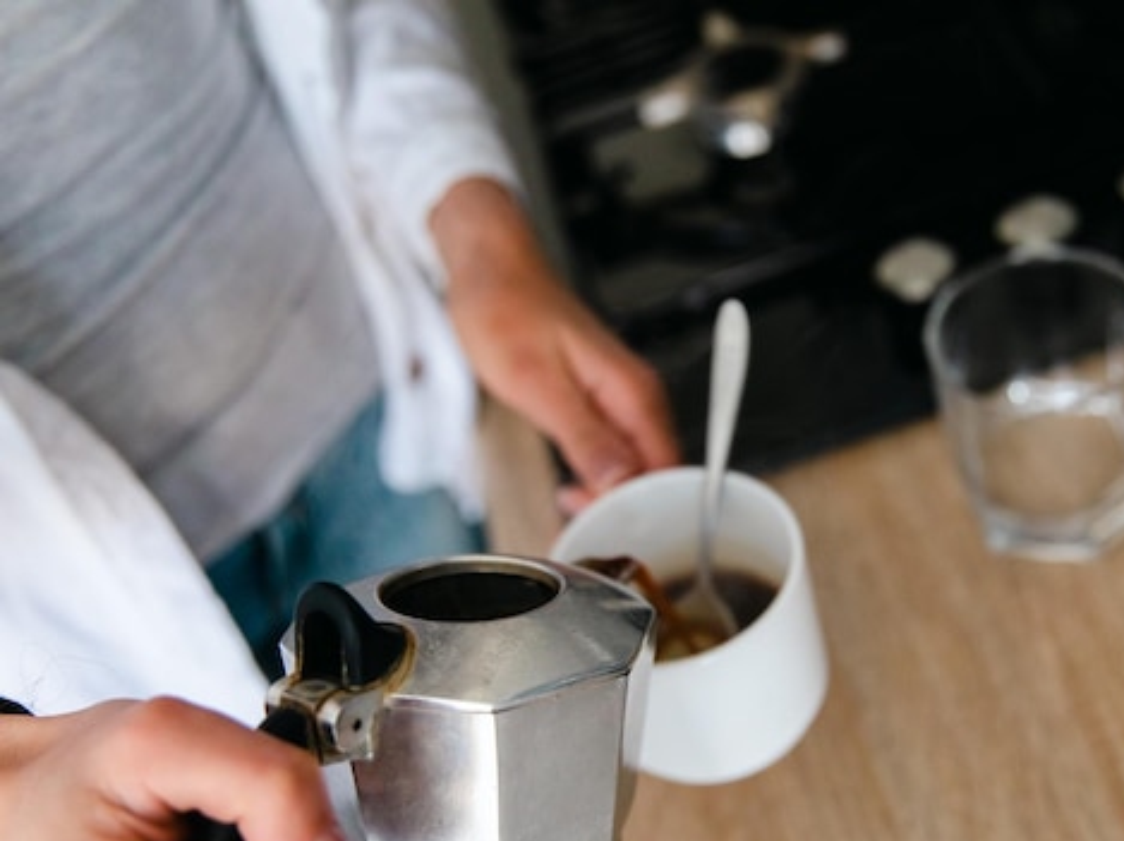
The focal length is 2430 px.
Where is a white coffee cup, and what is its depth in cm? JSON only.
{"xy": [732, 674], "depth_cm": 71.3}
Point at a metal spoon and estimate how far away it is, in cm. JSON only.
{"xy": [717, 463], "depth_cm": 75.2}
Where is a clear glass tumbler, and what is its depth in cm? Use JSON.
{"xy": [1050, 398], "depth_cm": 86.4}
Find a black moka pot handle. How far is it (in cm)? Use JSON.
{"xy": [324, 660], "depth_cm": 58.4}
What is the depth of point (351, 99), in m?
0.87
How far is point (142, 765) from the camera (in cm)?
57.0
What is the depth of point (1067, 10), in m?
0.99
